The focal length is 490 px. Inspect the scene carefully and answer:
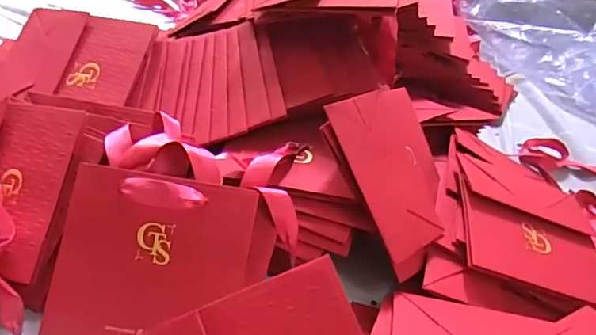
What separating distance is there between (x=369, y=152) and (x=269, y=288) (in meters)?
0.194

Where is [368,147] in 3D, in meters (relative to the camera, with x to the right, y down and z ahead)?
(0.059, -0.016, 0.408)

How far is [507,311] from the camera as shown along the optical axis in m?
0.403

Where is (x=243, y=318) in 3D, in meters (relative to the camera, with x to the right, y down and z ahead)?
(-0.027, 0.076, 0.240)

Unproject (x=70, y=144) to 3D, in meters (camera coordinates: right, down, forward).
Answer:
(-0.182, -0.018, 0.392)

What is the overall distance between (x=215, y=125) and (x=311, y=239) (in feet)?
0.476

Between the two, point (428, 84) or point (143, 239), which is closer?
point (143, 239)

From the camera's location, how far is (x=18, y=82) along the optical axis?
47.8cm

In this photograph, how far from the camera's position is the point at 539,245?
17.18 inches

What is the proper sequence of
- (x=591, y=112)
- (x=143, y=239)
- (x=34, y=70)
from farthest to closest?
(x=591, y=112)
(x=34, y=70)
(x=143, y=239)

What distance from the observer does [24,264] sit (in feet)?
1.202

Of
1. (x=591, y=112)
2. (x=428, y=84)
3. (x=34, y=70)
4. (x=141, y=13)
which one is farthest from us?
(x=141, y=13)

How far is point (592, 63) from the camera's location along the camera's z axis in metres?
0.803

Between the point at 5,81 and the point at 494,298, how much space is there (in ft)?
1.639

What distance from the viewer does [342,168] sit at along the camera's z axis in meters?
0.398

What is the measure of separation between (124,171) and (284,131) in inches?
6.13

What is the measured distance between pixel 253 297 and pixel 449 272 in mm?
226

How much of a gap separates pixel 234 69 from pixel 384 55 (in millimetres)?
167

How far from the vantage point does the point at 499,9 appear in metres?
0.936

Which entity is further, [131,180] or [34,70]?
[34,70]

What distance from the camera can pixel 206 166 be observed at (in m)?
0.380

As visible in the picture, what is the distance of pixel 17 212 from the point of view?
15.24 inches
